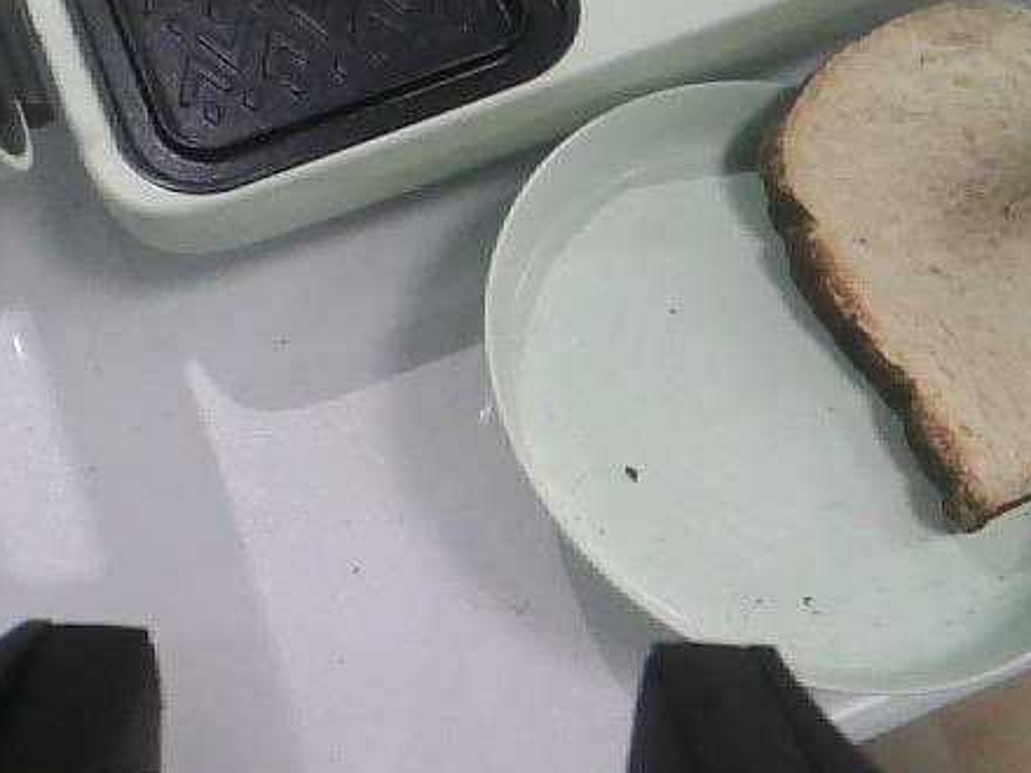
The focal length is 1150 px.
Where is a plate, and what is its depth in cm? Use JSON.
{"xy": [708, 448], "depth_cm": 33.6}
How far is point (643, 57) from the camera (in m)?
0.330
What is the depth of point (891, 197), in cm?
32.9
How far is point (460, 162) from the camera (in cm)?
34.1
